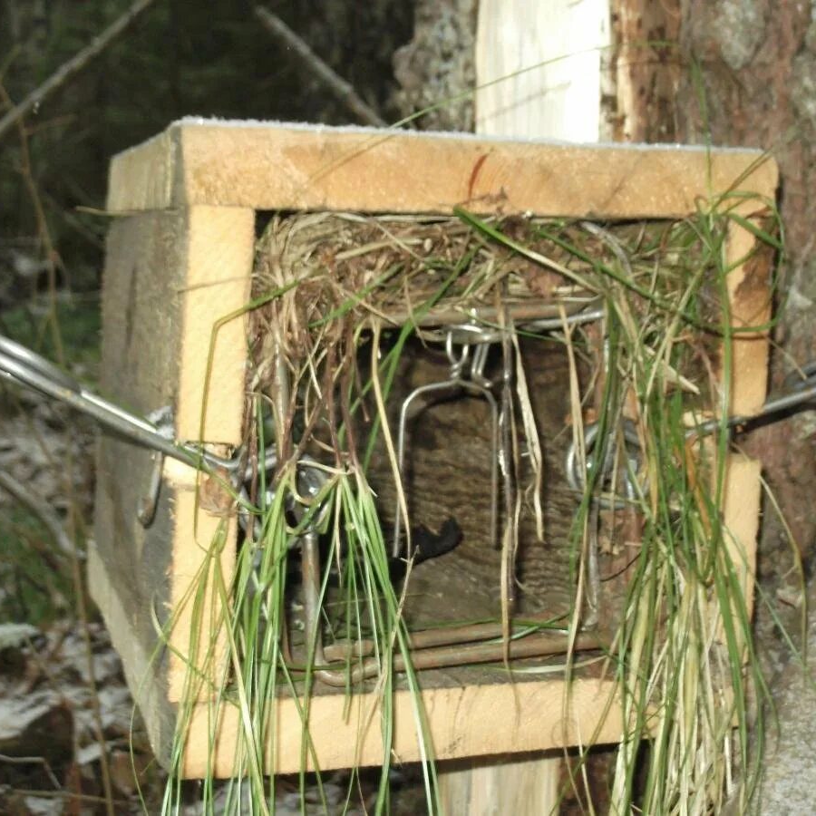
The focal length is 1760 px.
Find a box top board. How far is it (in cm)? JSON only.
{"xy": [422, 173], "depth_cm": 54.9}
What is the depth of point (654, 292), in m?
0.58
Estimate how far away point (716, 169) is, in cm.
57.8
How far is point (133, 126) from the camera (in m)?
1.76
